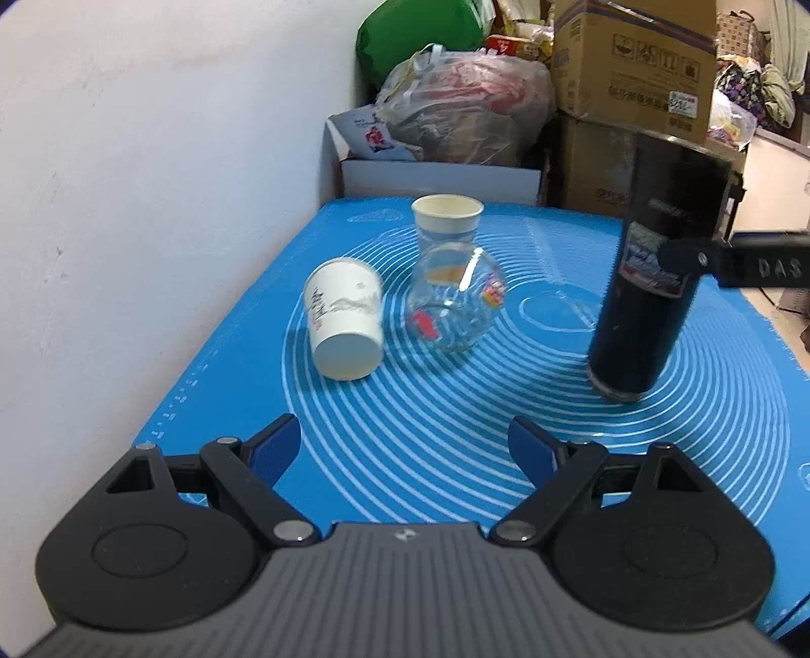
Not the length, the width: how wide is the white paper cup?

5.6 cm

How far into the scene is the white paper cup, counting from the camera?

26.3 cm

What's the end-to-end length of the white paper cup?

10.2 cm

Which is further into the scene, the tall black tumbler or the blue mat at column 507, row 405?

the blue mat

